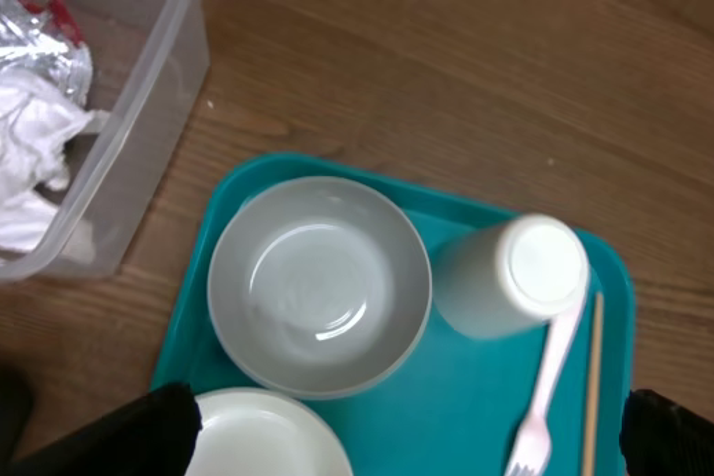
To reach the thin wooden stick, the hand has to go right.
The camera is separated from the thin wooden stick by 33.4 centimeters.
